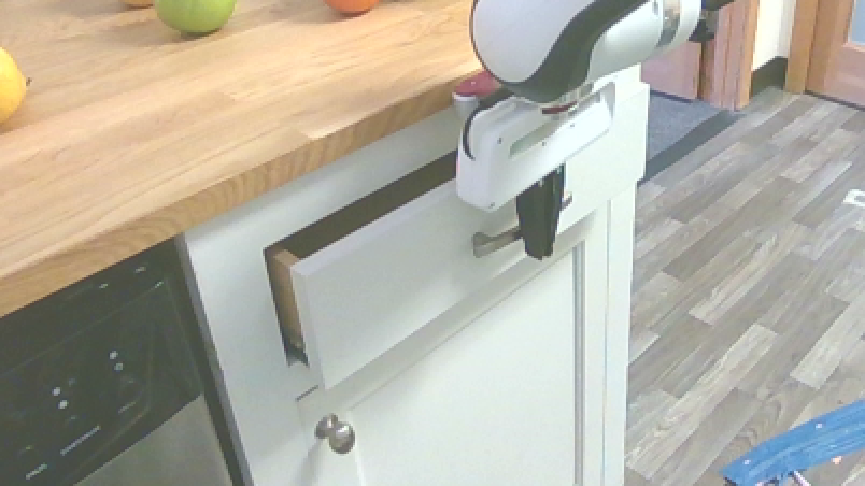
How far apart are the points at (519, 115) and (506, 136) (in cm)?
2.2
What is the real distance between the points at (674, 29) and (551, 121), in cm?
16.6
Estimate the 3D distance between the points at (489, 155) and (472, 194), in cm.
3.8
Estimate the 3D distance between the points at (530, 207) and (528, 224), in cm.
2.4
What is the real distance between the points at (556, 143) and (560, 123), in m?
0.017
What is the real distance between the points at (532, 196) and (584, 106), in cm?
9.4
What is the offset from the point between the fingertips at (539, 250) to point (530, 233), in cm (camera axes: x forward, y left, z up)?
-2.1, 0.8, 1.9
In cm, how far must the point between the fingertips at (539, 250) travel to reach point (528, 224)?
3.9
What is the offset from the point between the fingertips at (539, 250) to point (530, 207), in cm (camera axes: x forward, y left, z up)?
-4.3, 0.8, 4.4
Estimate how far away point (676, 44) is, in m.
0.620
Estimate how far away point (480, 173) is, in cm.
66.6
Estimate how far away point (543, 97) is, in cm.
55.9
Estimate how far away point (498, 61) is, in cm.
55.3
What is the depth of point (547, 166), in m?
0.737
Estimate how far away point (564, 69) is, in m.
0.533
